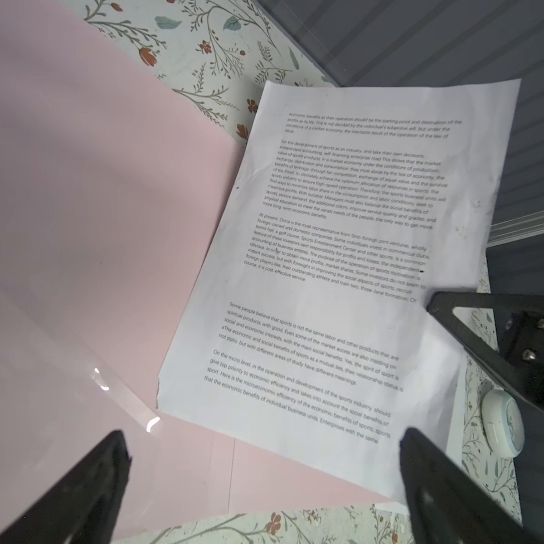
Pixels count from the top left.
The top sheet at column 312, row 361 measures 0.20m across.
The true length of the top sheet at column 312, row 361, not its pixel size, is 0.31m.
The real-world distance between the top sheet at column 312, row 361 and the pink folder at column 31, row 180 is approximately 0.23m.
